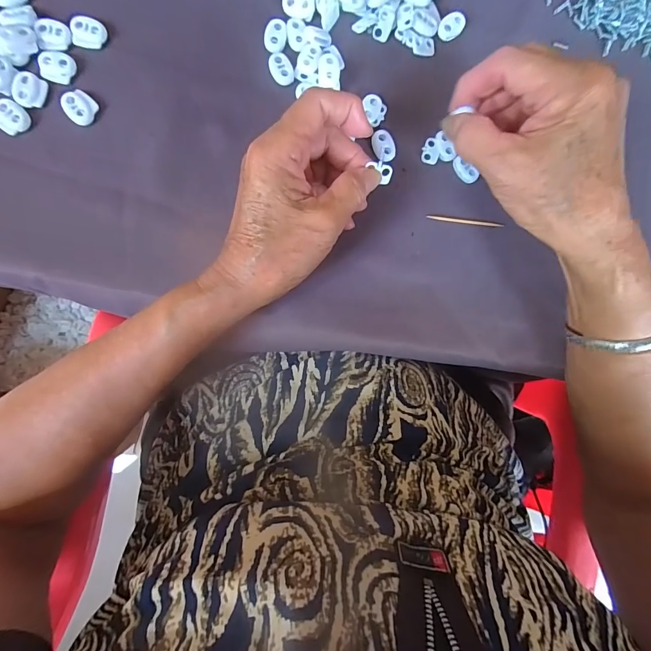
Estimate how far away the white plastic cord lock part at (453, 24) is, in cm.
27.4
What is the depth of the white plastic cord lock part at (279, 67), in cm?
26.0
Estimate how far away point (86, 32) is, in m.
0.245
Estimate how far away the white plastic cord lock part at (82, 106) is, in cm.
24.7
